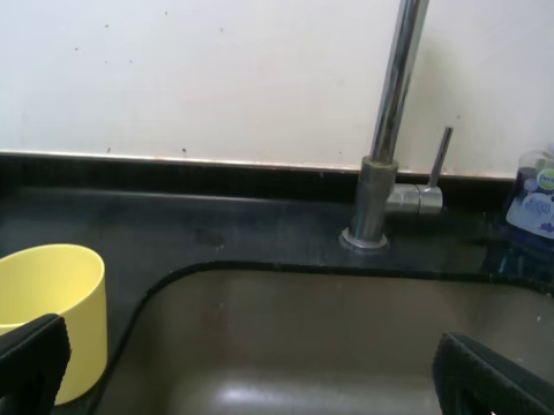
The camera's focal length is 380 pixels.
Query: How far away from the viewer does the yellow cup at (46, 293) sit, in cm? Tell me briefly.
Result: About 24 cm.
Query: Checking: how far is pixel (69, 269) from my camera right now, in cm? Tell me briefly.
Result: 25 cm from the camera.
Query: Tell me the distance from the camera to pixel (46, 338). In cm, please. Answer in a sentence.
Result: It's about 8 cm away.
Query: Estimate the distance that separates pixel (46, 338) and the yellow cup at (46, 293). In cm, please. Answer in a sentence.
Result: The distance is about 19 cm.
